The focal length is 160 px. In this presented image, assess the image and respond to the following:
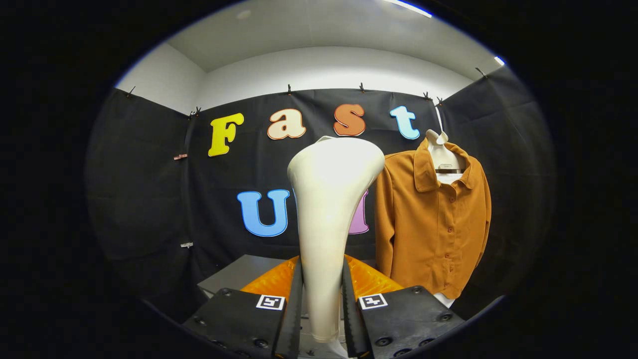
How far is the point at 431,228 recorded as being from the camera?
0.351m

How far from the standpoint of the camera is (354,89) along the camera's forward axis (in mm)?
924

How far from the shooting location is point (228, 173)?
0.904 m

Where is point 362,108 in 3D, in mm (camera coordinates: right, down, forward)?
(257, -567, 916)

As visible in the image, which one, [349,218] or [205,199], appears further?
[205,199]

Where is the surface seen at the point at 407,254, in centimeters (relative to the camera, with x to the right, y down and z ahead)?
(22.1, 20.4, 34.8)

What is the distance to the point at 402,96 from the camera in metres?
0.937

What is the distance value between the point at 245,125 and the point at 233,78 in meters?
0.687

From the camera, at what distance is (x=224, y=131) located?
0.905m

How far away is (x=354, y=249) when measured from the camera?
864 mm

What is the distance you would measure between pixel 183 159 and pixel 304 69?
3.970 ft

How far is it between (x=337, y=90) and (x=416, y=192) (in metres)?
0.942

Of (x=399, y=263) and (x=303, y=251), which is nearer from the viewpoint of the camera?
(x=303, y=251)

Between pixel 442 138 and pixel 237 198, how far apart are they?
1064mm

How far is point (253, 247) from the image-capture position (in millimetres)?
892

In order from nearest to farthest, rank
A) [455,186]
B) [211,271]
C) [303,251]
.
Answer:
1. [303,251]
2. [455,186]
3. [211,271]

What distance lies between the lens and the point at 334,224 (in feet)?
0.399

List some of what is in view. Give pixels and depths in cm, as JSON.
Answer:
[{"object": "counter", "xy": [234, 274], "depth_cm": 41.5}, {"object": "brown shirt", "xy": [431, 224], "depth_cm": 35.3}, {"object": "garment steamer", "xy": [331, 219], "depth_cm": 12.2}]
